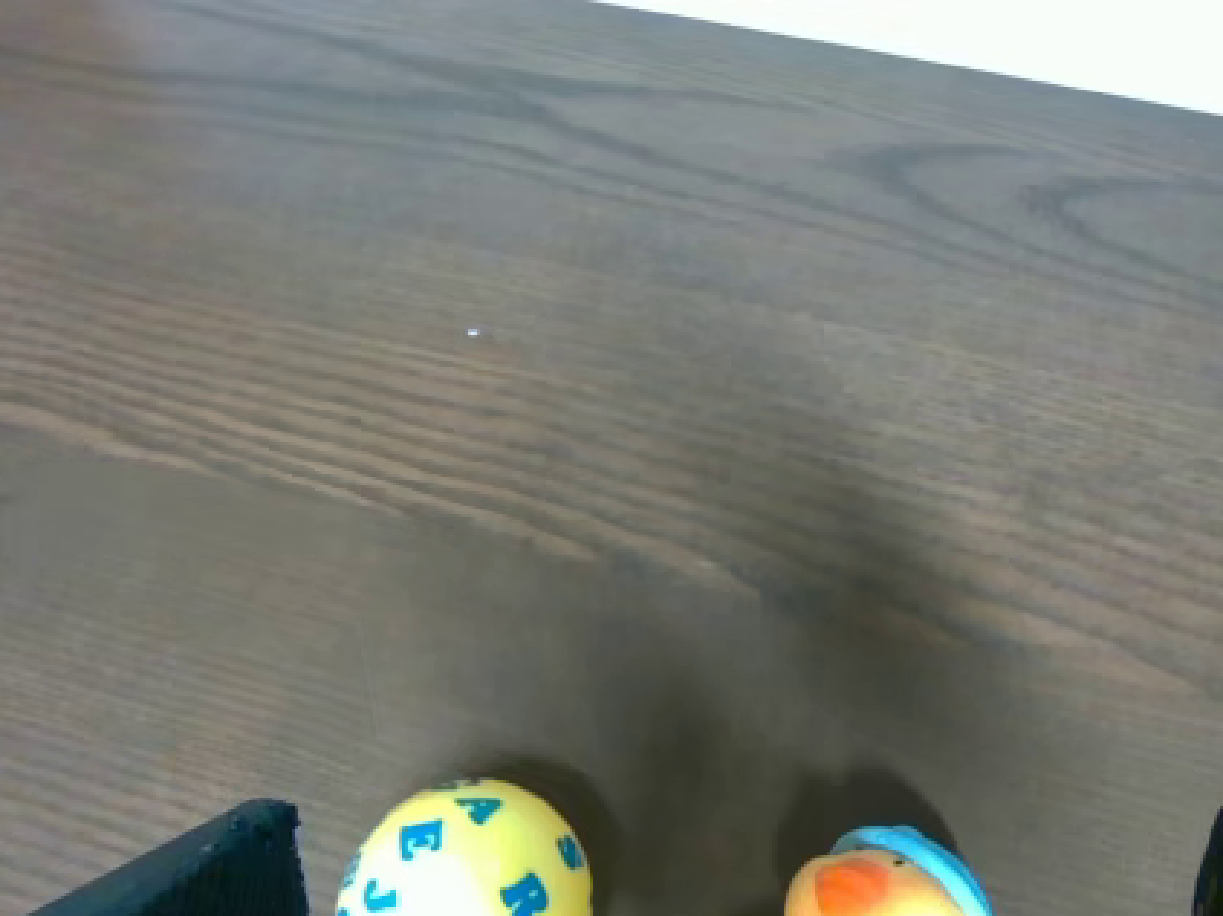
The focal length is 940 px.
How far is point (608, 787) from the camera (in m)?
0.307
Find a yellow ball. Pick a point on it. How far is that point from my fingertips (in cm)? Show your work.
Where the fingertips would meet: at (728, 855), depth ~ 9.5 cm
Yellow ball: at (464, 894), depth ~ 22.8 cm
Forward = object depth - fingertip depth = 22.8 - 9.5 = 13.3 cm
Right of the fingertips ~ -6.6 cm
Down from the fingertips ~ 5.7 cm
Total distance = sqrt(forward**2 + right**2 + down**2) = sqrt(13.3**2 + (-6.6)**2 + 5.7**2) = 15.9 cm
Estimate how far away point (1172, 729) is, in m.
0.327
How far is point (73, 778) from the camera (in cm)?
29.9
